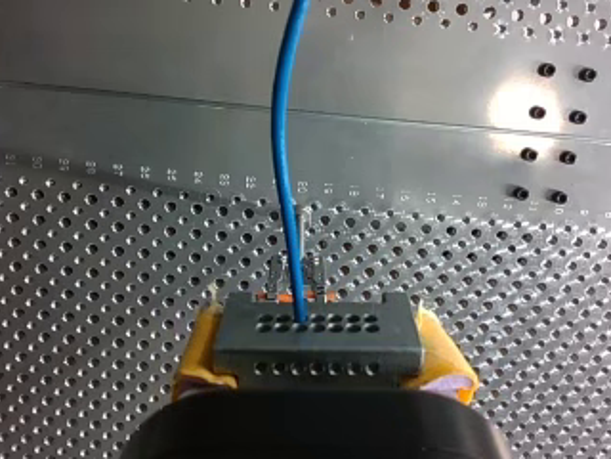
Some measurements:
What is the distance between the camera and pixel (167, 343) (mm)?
I'd say 480 mm.
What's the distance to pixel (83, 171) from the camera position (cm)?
It's about 43.7 cm away.
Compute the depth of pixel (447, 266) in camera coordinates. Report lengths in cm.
45.9 cm or so.
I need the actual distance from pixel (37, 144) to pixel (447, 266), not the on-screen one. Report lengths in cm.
I get 32.7 cm.
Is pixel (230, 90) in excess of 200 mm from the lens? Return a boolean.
true
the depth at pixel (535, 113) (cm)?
The depth is 42.1 cm.
